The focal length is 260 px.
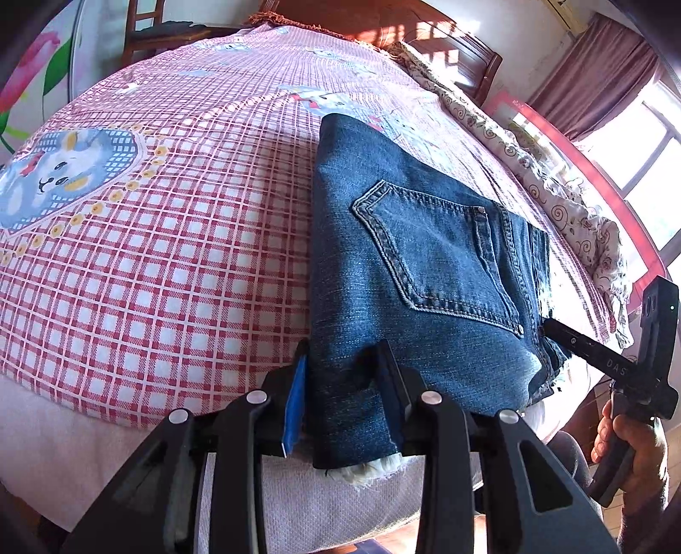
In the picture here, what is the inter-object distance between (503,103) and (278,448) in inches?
90.96

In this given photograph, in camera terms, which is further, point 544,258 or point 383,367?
point 544,258

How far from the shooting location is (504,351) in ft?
0.44

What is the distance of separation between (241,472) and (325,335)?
0.222ft

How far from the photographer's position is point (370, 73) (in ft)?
2.20

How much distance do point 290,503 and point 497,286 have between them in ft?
0.63

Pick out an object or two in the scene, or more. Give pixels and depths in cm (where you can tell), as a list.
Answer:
- wooden headboard [383, 21]
- pink checked sheet [170, 238]: 11.6 cm
- patterned quilt [566, 204]

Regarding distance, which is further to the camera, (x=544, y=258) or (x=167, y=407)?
(x=544, y=258)

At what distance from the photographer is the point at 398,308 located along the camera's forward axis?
4.77 inches

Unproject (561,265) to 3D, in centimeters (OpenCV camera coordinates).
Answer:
(46.8, -4.4, 40.6)

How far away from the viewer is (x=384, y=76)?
28.41 inches

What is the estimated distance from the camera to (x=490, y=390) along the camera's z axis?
121 millimetres

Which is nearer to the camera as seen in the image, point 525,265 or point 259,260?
point 259,260

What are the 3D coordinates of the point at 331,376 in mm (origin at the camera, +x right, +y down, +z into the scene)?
(-3, 36, 100)

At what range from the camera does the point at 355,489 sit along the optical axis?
0.10 m

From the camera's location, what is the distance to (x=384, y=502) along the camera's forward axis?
10.0cm

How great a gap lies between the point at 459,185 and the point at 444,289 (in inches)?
5.43

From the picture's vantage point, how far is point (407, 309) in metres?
0.12
